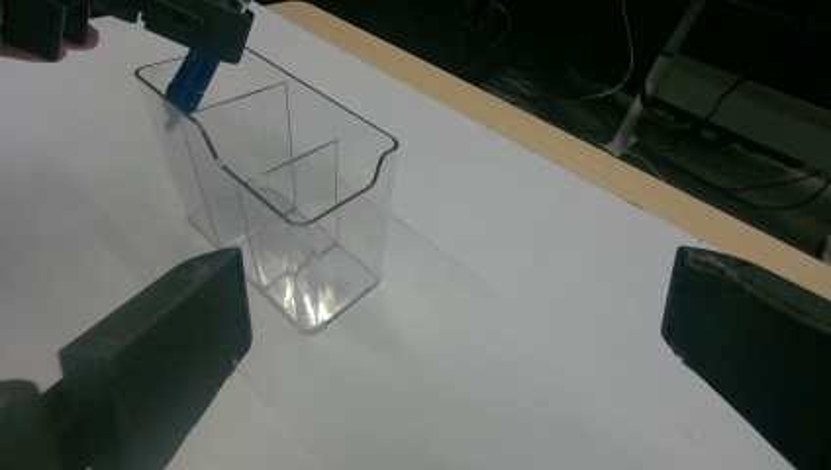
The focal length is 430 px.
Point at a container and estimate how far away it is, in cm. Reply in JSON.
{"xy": [287, 190], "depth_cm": 21.2}
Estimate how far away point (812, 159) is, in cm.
126.9
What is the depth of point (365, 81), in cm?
43.5
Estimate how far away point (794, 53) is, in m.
1.299
